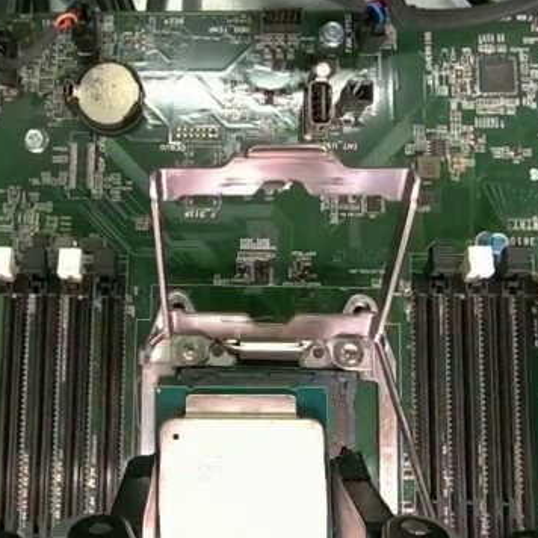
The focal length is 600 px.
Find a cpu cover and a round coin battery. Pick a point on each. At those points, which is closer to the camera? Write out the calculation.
Cpu cover: pixel (286, 173), depth ≈ 13.6 cm
Round coin battery: pixel (112, 92), depth ≈ 18.7 cm
Comparison: 13.6 < 18.7
Answer: cpu cover
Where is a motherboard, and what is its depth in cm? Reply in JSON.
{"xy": [499, 153], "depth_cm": 18.5}
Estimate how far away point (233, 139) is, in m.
0.190
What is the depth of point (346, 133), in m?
0.188
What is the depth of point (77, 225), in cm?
18.9
